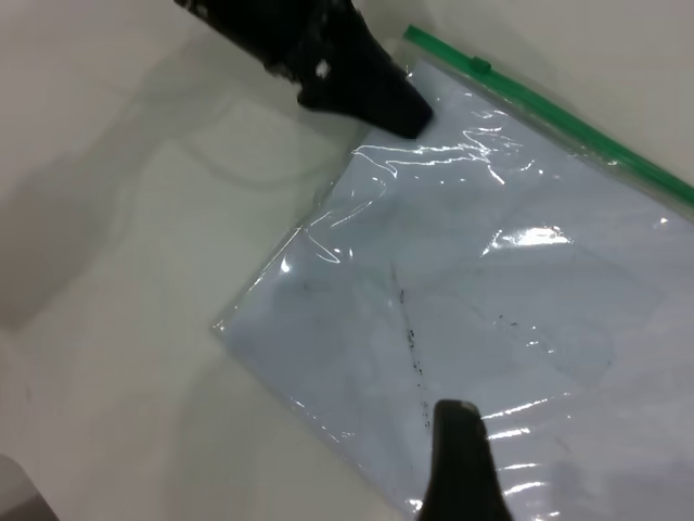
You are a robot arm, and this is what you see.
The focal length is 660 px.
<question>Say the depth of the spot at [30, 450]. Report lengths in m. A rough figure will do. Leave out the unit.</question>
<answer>0.45</answer>
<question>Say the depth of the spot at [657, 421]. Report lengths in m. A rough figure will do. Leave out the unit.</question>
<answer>0.32</answer>
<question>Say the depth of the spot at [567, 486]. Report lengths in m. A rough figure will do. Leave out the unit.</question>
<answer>0.33</answer>
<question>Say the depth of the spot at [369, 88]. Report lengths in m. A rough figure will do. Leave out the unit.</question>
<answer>0.36</answer>
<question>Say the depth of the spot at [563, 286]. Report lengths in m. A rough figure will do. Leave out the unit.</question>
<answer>0.36</answer>
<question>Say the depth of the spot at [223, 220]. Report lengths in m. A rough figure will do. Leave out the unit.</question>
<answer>0.45</answer>
